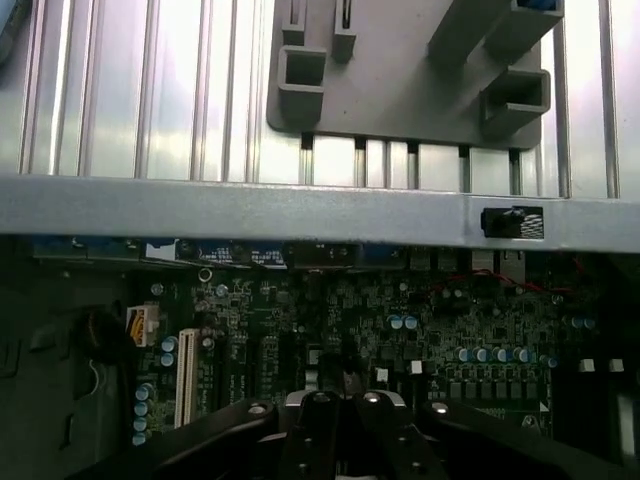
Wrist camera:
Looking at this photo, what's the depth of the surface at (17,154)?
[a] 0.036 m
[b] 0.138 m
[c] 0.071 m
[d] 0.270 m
[d]
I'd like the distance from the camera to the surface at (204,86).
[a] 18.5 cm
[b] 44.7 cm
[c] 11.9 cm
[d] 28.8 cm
[d]
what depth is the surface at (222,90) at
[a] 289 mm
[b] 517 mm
[a]
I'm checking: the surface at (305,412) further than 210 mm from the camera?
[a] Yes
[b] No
[b]
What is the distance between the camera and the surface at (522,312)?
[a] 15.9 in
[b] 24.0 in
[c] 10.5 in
[c]
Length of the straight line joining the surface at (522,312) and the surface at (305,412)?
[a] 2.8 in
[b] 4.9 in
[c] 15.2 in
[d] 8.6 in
[d]
